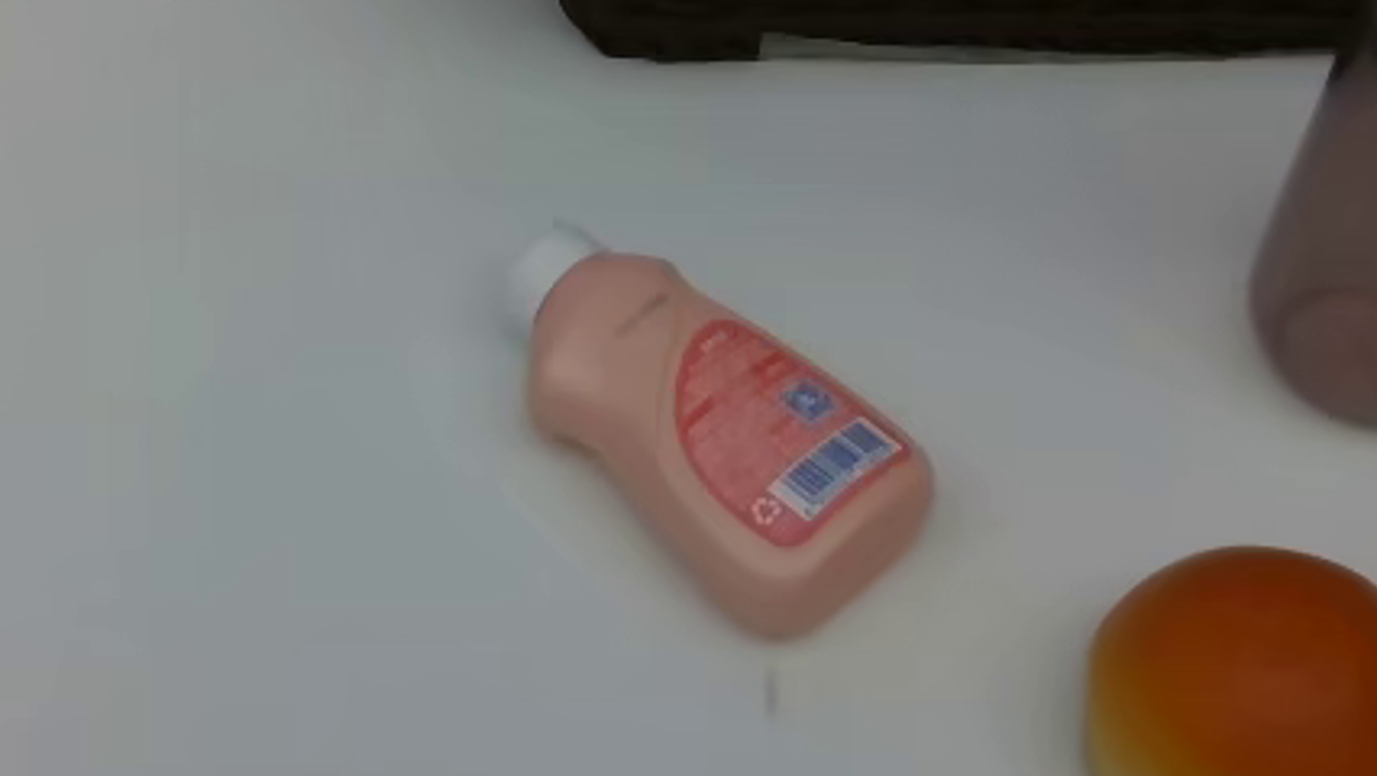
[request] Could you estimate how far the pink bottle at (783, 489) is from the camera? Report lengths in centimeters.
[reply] around 40.6 cm
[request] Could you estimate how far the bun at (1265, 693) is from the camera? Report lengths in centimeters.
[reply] around 36.5 cm
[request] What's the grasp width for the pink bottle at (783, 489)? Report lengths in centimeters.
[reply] around 4.6 cm
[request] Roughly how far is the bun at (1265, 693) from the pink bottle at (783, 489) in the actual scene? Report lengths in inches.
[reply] around 3.9 in
